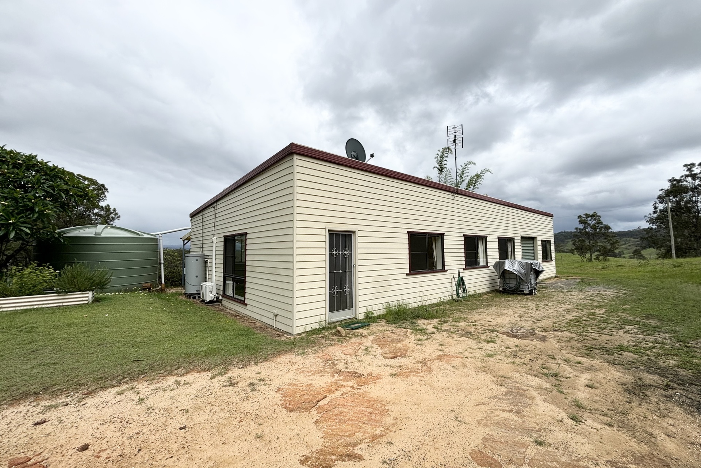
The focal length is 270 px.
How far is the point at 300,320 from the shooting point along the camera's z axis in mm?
5266

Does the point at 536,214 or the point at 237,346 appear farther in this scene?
the point at 536,214

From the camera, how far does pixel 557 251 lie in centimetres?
3912

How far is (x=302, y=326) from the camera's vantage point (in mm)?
5297

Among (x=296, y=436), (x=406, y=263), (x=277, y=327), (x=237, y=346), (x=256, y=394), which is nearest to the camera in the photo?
(x=296, y=436)

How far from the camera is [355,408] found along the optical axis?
2.72m

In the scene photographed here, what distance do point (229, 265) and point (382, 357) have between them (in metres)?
6.09

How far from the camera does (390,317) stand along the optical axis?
6.30 m

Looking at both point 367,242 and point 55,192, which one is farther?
point 55,192

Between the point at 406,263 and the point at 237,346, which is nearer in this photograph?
the point at 237,346

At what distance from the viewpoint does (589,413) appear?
8.60 ft

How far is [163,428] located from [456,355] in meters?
3.76

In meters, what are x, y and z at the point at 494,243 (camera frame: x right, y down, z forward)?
(6.12, 0.40, 11.30)

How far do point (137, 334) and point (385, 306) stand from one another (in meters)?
5.22

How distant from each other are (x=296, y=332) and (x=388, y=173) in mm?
4596

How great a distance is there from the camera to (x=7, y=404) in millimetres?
2715

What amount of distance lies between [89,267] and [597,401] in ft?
44.0

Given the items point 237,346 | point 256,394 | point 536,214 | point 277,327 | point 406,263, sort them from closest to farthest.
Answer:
point 256,394 < point 237,346 < point 277,327 < point 406,263 < point 536,214

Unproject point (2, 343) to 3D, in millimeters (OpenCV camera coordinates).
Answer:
(-5643, 1778, 4312)

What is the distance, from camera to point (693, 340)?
461cm

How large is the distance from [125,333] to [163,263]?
8.45 m

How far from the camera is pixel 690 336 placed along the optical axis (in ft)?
15.8

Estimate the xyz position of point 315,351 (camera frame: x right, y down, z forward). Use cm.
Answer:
(-58, 192, 434)
